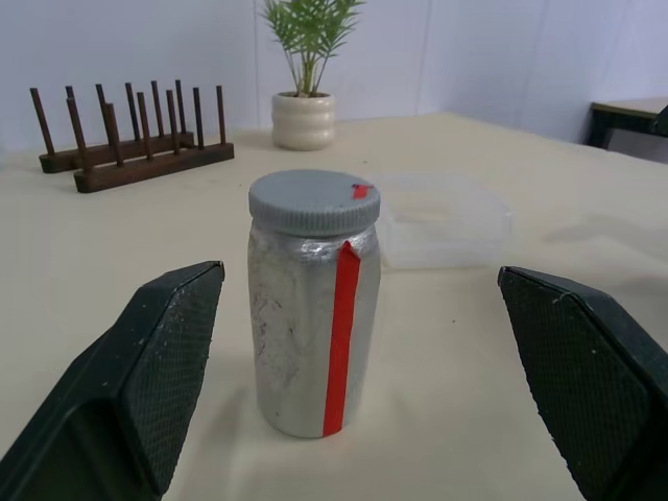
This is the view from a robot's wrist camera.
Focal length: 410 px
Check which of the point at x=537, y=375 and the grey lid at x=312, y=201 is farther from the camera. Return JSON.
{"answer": "grey lid at x=312, y=201"}
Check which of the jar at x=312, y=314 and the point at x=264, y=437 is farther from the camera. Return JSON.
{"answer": "point at x=264, y=437"}
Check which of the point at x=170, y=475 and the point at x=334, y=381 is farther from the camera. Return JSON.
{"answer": "point at x=334, y=381"}
